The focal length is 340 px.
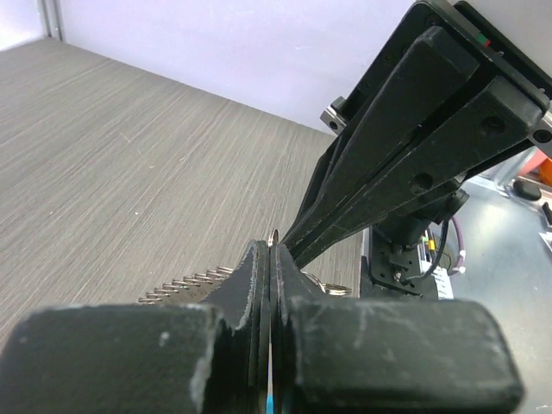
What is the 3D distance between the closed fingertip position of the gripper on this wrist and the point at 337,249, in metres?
0.32

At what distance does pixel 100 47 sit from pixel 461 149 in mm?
829

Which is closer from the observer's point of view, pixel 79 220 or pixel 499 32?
pixel 499 32

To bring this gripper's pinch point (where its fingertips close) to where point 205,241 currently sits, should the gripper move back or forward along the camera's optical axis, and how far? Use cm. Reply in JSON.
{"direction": "forward", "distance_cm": 25.9}

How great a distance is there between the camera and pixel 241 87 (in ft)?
2.33

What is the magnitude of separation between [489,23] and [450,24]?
0.054 feet

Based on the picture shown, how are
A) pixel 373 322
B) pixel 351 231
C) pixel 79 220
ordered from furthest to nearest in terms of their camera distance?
1. pixel 79 220
2. pixel 351 231
3. pixel 373 322

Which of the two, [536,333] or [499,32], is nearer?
[499,32]

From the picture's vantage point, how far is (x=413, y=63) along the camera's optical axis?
120mm

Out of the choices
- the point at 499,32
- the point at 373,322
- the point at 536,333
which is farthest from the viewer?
the point at 536,333

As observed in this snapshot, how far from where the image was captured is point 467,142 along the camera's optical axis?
124mm

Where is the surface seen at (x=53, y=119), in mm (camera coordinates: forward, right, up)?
(503, -335, 134)

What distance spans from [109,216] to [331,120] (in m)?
0.31

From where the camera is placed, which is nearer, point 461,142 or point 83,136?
point 461,142

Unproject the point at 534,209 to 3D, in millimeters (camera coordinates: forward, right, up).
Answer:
(674, 519, -1)

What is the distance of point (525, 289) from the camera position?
49.1cm

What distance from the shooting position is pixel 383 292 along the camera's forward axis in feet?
1.38

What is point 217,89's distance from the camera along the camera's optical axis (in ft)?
2.38

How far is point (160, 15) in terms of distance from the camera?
0.67 meters

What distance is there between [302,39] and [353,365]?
687 mm

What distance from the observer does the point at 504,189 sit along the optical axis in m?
0.69

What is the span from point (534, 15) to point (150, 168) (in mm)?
451

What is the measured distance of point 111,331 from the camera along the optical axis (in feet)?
0.11

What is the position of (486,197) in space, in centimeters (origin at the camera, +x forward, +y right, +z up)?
(66.1, 41.2, 2.1)

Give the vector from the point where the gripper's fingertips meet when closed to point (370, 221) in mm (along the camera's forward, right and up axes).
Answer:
(1, 45, 13)

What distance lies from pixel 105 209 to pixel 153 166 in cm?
10.4

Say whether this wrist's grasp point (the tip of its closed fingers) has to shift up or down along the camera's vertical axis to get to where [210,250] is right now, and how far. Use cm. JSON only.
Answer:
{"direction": "down", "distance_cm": 3.1}
